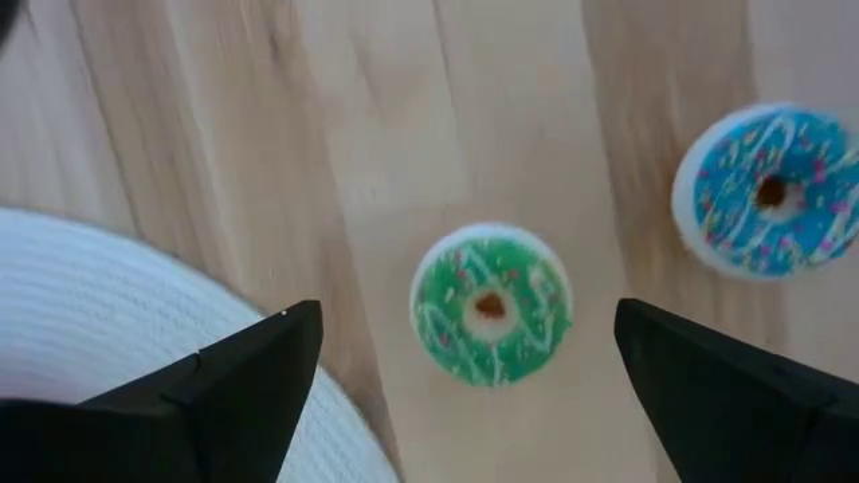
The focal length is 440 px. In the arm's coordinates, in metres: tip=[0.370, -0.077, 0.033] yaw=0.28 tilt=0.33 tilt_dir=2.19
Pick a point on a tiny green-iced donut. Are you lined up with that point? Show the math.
Tiny green-iced donut: pixel (493, 307)
Going straight down, the gripper lands at: (474, 308)
Gap right in the picture: about 0.005 m
Gap up in the picture: about 0.001 m
Picture right, in the arm's axes = (cos(yaw), sin(yaw)) = (cos(0.28), sin(0.28)) = (0.961, 0.276)
Picture up, in the arm's axes = (-sin(yaw), cos(yaw)) = (-0.276, 0.961)
Move = gap right * picture right + gap up * picture up = 0.005 * (0.961, 0.276) + 0.001 * (-0.276, 0.961) = (0.005, 0.002) m
Goal = tip + move = (0.370, -0.077) + (0.005, 0.002) = (0.375, -0.075) m
Length of the move = sqrt(0.005^2 + 0.002^2) = 0.005 m
Lined up (within 0.02 m)? 0.005 < 0.02, so yes
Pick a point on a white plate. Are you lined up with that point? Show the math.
White plate: pixel (109, 322)
Going straight down, the gripper lands at: (474, 308)
Gap right in the picture: about -0.134 m
Gap up in the picture: about -0.009 m
Picture right, in the arm's axes = (cos(yaw), sin(yaw)) = (cos(0.28), sin(0.28)) = (0.961, 0.276)
Picture up, in the arm's axes = (-sin(yaw), cos(yaw)) = (-0.276, 0.961)
Move = gap right * picture right + gap up * picture up = -0.134 * (0.961, 0.276) + (-0.009) * (-0.276, 0.961) = (-0.126, -0.046) m
Goal = tip + move = (0.370, -0.077) + (-0.126, -0.046) = (0.244, -0.123) m
Length of the move = sqrt((-0.126)^2 + (-0.046)^2) = 0.134 m
Lined up (within 0.02 m)? 0.134 >= 0.02, so no
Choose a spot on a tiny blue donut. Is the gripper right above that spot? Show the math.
Tiny blue donut: pixel (768, 191)
Going straight down, the gripper lands at: (474, 308)
Gap right in the picture: about 0.080 m
Gap up in the picture: about 0.034 m
Picture right, in the arm's axes = (cos(yaw), sin(yaw)) = (cos(0.28), sin(0.28)) = (0.961, 0.276)
Picture up, in the arm's axes = (-sin(yaw), cos(yaw)) = (-0.276, 0.961)
Move = gap right * picture right + gap up * picture up = 0.080 * (0.961, 0.276) + 0.034 * (-0.276, 0.961) = (0.067, 0.055) m
Goal = tip + move = (0.370, -0.077) + (0.067, 0.055) = (0.437, -0.022) m
Length of the move = sqrt(0.067^2 + 0.055^2) = 0.087 m
Lined up (within 0.02 m)? 0.087 >= 0.02, so no
